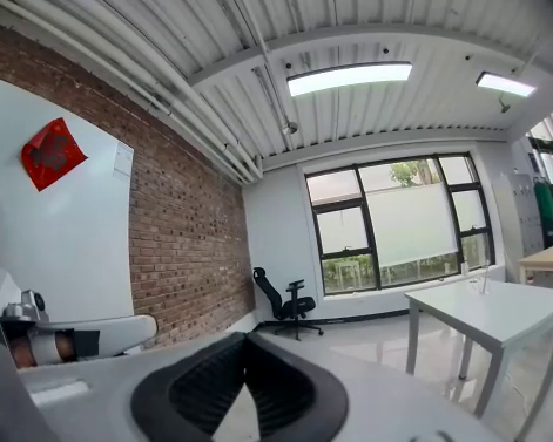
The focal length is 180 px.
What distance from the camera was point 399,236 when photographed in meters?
2.777

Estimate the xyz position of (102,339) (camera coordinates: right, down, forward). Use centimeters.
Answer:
(-13.2, 8.9, 7.7)

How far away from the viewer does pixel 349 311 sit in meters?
2.455

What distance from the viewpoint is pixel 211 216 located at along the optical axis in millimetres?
1992

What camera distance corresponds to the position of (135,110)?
3.579 ft

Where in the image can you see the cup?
(481,281)

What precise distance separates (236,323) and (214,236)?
3.853ft

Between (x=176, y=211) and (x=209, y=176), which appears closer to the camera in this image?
(x=176, y=211)

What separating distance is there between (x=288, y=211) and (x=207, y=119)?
5.958 ft

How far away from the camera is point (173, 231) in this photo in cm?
132.1

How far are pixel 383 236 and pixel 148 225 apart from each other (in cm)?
325.0

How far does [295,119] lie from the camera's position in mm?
2284

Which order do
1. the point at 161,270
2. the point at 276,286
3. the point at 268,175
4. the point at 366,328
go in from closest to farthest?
1. the point at 161,270
2. the point at 366,328
3. the point at 276,286
4. the point at 268,175

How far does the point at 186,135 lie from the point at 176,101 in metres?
0.517

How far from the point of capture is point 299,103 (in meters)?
2.025

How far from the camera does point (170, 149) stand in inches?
58.21

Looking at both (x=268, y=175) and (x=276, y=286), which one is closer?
(x=276, y=286)

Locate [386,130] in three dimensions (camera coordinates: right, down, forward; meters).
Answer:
(1.858, -1.526, 2.680)
